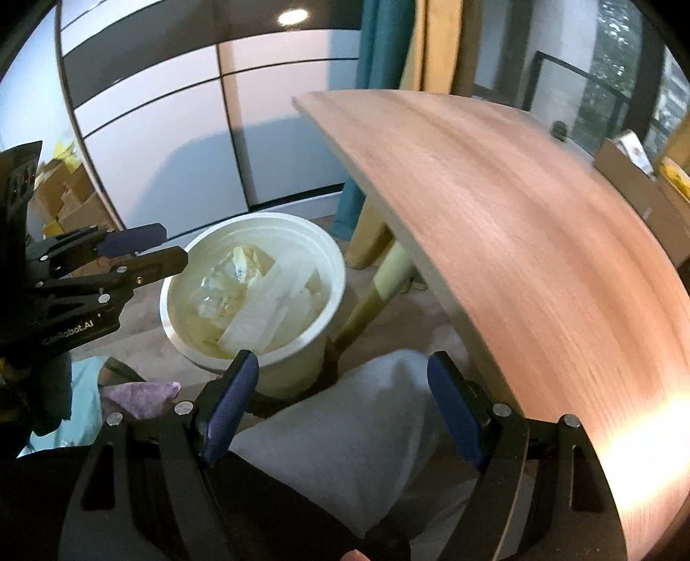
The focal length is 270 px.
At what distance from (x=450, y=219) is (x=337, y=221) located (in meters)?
0.975

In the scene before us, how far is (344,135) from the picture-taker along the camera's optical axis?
20.8 cm

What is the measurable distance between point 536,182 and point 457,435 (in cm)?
24.0

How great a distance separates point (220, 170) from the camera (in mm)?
826

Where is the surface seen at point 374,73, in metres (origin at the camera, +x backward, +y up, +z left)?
(-0.566, 0.605, -0.087)

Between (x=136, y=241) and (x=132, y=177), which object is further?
(x=132, y=177)

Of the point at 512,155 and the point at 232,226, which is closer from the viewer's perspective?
the point at 512,155

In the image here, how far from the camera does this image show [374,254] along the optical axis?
98.9 centimetres

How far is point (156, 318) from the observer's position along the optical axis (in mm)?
845

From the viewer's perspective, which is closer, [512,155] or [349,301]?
[512,155]

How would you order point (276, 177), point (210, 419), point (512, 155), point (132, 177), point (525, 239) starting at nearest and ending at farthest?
point (210, 419)
point (525, 239)
point (512, 155)
point (132, 177)
point (276, 177)

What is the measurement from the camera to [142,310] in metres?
0.859

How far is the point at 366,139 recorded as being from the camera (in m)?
0.204

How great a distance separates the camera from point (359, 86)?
0.684 meters

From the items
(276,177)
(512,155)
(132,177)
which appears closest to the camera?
(512,155)

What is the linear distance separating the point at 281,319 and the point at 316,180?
0.949 metres

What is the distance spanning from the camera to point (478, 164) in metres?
0.193

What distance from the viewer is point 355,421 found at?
0.842ft

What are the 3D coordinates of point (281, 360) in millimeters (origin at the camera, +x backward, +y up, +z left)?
(-224, -64, 55)

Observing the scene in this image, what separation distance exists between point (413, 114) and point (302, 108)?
5.25 inches

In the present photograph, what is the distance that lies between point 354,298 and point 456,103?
2.464ft

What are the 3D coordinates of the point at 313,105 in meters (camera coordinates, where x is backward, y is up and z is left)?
(-0.266, 0.221, 0.036)

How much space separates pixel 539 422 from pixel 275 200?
116.9cm
